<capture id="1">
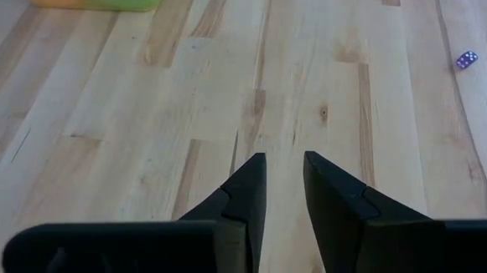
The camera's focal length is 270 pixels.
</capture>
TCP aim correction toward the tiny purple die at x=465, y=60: 0.207 m right, 0.016 m up.
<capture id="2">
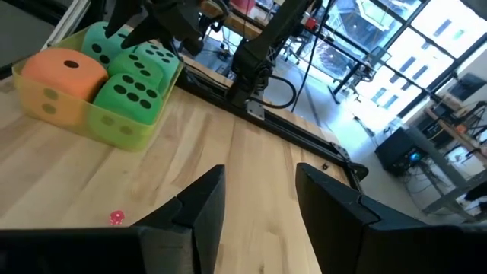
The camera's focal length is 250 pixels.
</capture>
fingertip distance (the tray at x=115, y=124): 0.302 m.
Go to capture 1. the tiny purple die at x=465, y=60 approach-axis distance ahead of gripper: 0.200 m.
